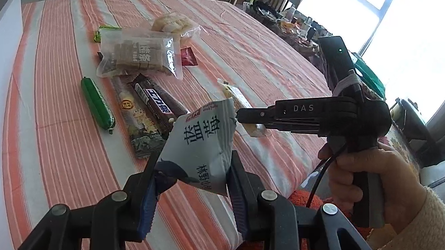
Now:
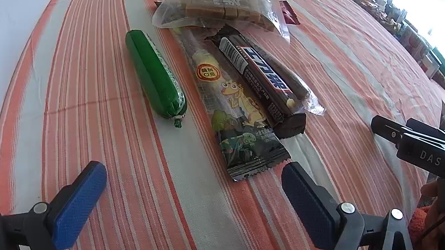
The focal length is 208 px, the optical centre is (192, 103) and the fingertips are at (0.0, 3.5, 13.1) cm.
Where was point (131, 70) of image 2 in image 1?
[85, 103]
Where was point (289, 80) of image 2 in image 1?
[174, 107]
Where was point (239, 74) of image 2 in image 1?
[145, 105]
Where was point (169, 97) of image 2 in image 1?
[106, 119]
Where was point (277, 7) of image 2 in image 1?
[178, 56]
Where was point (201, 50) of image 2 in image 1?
[124, 91]
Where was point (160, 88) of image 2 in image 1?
[101, 114]
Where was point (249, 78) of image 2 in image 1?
[149, 107]
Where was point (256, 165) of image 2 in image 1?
[150, 151]
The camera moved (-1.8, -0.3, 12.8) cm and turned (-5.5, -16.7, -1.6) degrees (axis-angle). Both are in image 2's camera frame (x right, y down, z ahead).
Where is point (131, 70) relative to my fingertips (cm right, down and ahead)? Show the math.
In image 1: (85, 103)
Lens distortion: too large to triangulate
Depth: about 16.4 cm
Right of the camera: about -5.0 cm
Down from the camera: about -2.7 cm
From the fingertips = (right, down, depth) - fingertips = (-5.0, -2.7, 16.4) - (0.0, 3.5, 13.1) = (-5.0, -6.2, 3.3) cm
If I closed now, would that point be between the fingertips? no
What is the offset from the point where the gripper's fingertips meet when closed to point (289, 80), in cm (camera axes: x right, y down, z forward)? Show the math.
In image 1: (174, 107)
Lens distortion: too large to triangulate
Depth: about 15.0 cm
Right of the camera: about 7.6 cm
Down from the camera: about -1.9 cm
From the fingertips = (right, down, depth) - fingertips = (7.6, -1.9, 15.0) - (0.0, 3.5, 13.1) = (7.6, -5.4, 1.9) cm
If I closed now, would that point be between the fingertips? no
